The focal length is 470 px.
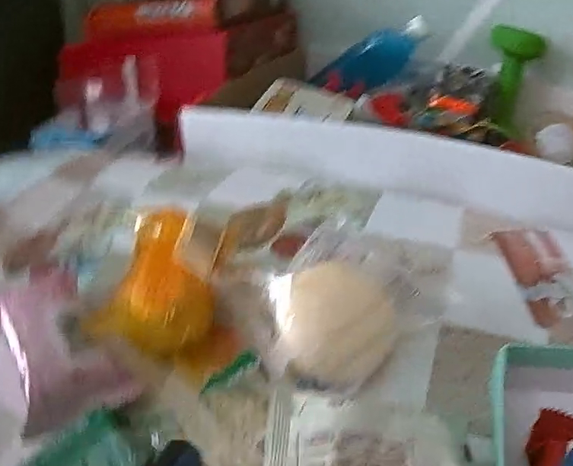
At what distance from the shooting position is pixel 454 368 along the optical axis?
21.4 centimetres

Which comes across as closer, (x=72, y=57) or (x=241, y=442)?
(x=241, y=442)

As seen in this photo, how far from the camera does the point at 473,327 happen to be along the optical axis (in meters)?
0.233

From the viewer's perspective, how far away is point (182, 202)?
34.9cm

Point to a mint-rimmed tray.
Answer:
(502, 459)

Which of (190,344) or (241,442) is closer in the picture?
(241,442)

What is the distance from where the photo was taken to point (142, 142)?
56.6 centimetres

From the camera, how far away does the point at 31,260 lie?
0.308 meters

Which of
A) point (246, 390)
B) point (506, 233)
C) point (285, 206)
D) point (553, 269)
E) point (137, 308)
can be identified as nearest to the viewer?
point (246, 390)

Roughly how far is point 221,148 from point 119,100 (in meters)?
0.246

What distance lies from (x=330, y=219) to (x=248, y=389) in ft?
0.508

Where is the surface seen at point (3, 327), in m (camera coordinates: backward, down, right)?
(-0.208, 0.041, -0.149)

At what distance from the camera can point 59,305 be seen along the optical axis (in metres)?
0.217

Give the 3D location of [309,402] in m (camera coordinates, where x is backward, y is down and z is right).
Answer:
(-0.177, 0.067, 0.008)

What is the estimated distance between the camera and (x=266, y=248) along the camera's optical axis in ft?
0.975

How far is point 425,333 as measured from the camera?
23.4 cm

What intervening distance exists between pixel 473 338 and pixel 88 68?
0.613 meters

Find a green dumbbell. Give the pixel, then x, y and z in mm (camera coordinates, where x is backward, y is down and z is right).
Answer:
(510, 72), at (-523, -214, 269)

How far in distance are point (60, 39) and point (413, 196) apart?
59.4cm
